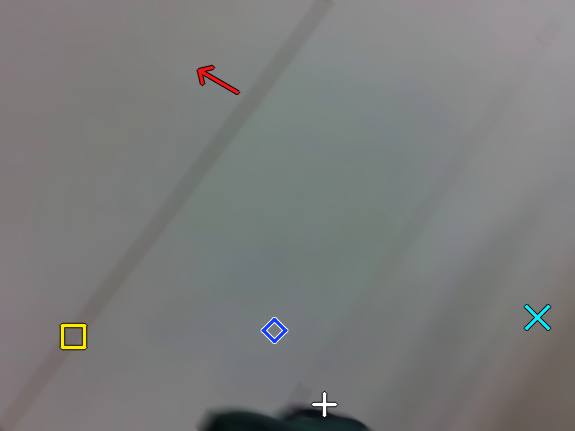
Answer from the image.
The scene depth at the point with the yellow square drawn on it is 45 centimetres.
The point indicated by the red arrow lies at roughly 42 centimetres from the camera.
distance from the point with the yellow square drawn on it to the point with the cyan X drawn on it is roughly 119 centimetres
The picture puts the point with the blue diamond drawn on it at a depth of 63 centimetres.
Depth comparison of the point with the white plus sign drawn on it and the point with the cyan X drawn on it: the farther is the point with the cyan X drawn on it.
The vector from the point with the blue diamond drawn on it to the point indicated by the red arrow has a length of 33 centimetres.
